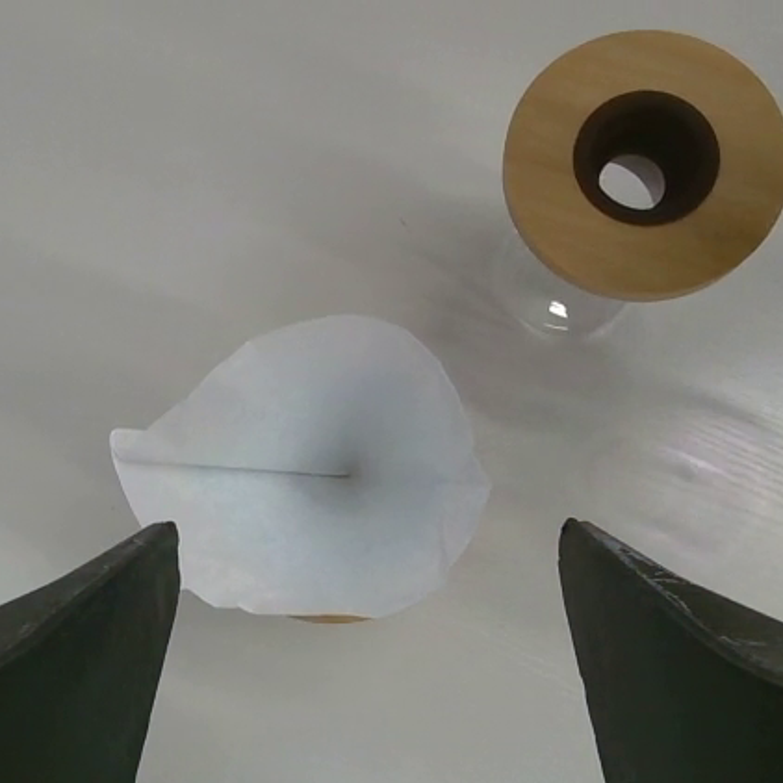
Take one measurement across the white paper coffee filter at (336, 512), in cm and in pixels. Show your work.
Physical size ≈ 9.4 cm
Opposite edges: (232, 356), (399, 607)
Apparent size = √((399 − 232)² + (607 − 356)²) = 301 px
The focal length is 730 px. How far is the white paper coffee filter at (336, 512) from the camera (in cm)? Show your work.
Depth = focal length × physical size ÷ apparent size = 730 × 9.4 ÷ 301 = 22.8 cm
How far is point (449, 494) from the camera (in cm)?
22.4
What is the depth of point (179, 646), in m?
0.443
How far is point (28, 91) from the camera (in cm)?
49.9
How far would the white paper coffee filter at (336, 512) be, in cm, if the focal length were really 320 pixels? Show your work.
Depth = focal length × physical size ÷ apparent size = 320 × 9.4 ÷ 301 = 10.0 cm
